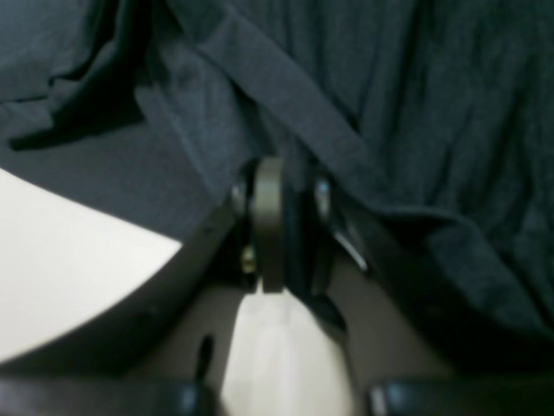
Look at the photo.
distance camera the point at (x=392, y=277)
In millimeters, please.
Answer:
63mm
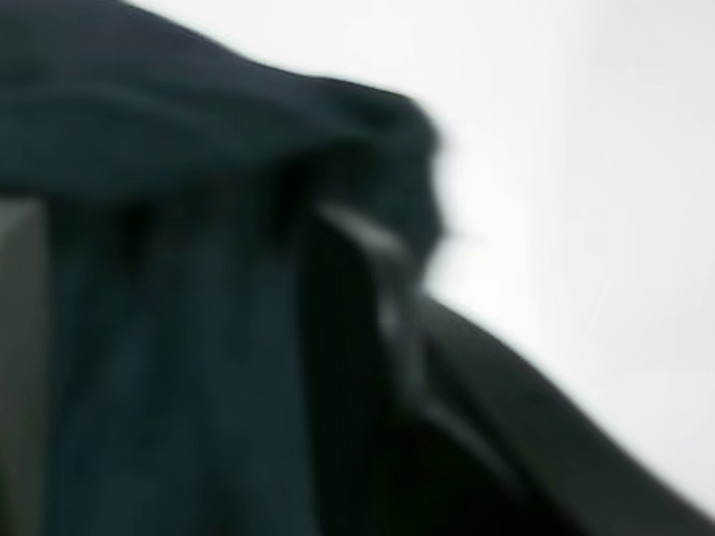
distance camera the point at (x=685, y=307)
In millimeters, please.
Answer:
213mm
